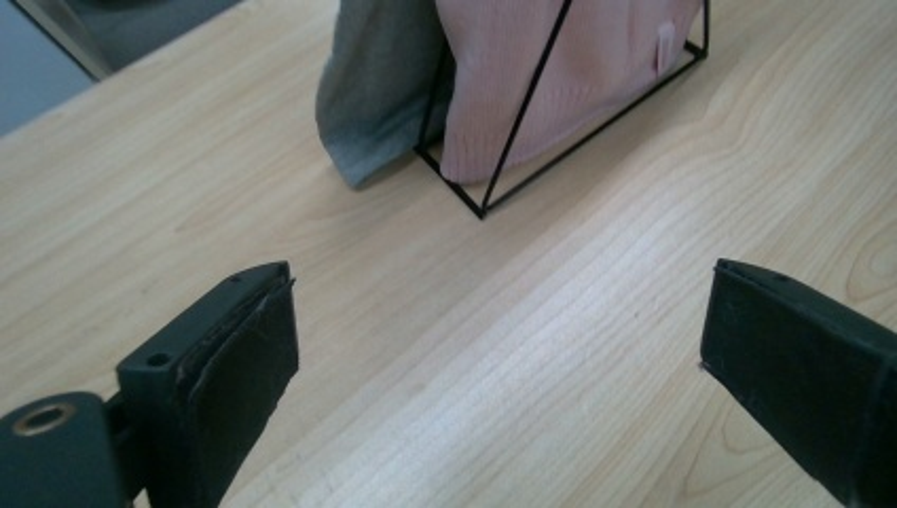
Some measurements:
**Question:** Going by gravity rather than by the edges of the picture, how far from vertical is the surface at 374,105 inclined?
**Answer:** 8°

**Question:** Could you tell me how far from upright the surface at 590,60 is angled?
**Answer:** 2°

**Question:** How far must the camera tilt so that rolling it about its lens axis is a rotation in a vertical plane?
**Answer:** 62°

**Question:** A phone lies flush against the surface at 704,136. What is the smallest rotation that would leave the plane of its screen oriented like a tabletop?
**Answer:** 0°

